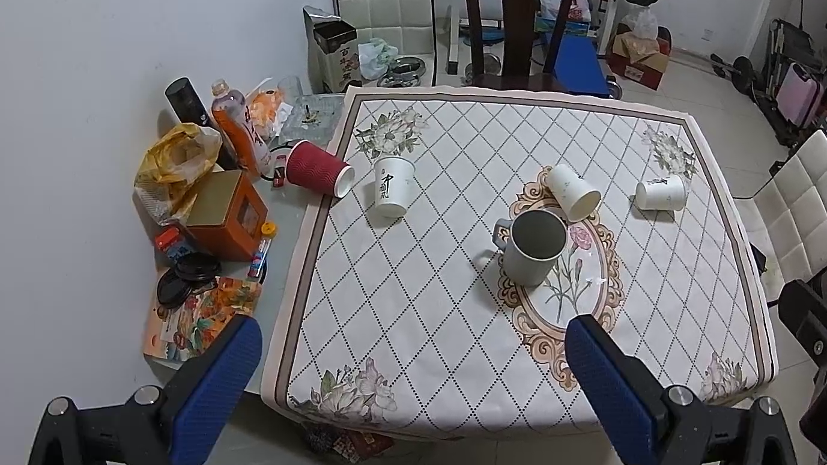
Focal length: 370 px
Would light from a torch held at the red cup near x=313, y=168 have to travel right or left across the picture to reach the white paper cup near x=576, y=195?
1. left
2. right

2

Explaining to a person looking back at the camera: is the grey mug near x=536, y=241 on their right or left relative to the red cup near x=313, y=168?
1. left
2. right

1

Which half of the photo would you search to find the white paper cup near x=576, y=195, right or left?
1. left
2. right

2

